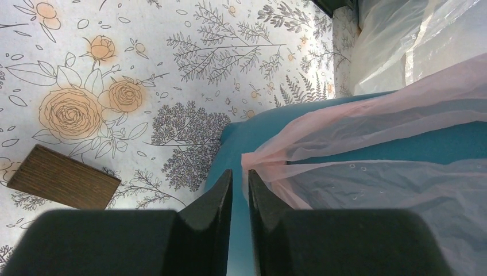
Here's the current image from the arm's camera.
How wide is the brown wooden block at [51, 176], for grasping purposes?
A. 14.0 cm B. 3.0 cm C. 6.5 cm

B. 3.0 cm

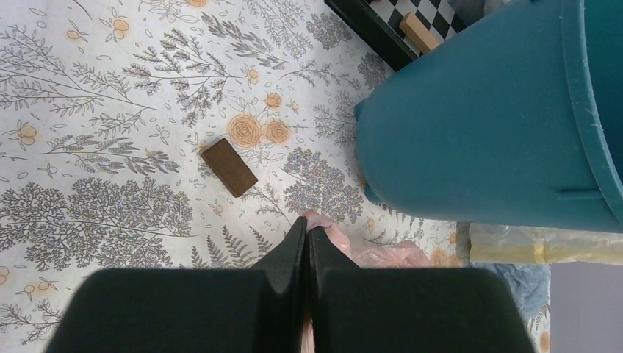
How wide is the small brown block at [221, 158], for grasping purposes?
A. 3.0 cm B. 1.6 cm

A. 3.0 cm

